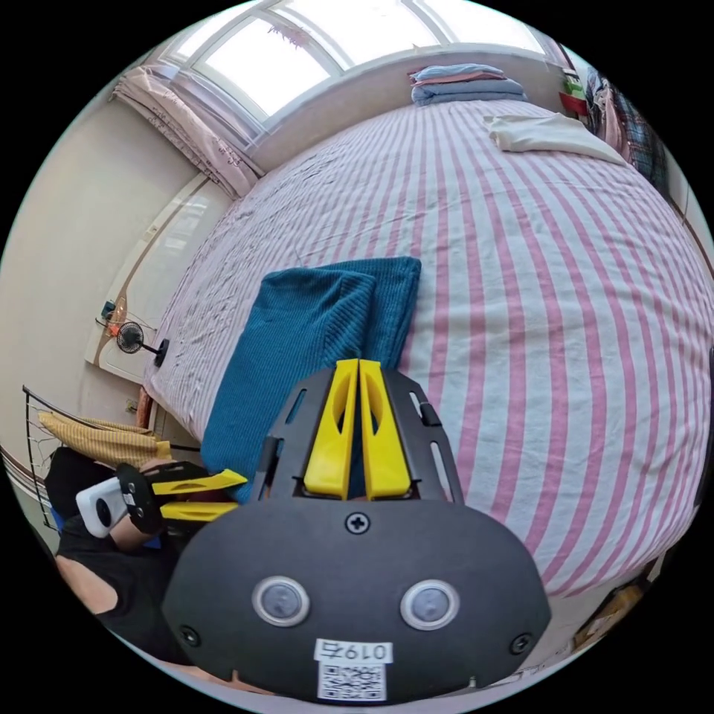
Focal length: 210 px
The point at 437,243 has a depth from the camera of 9.4 in.
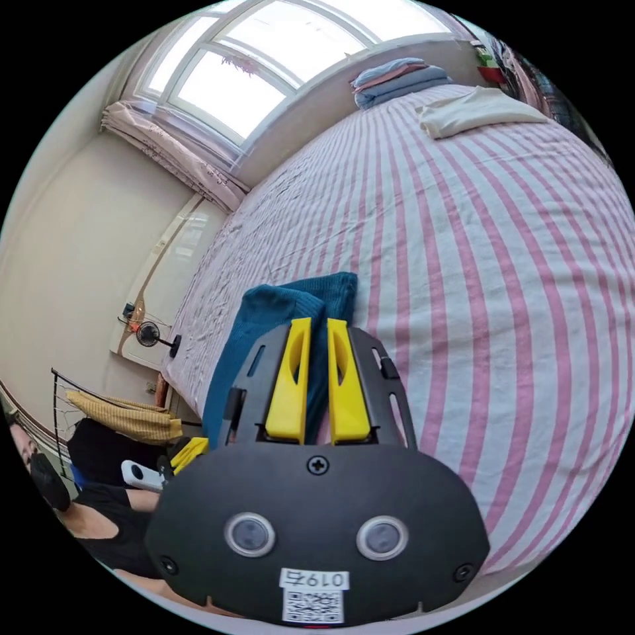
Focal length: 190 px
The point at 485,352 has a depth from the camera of 4.3 in.
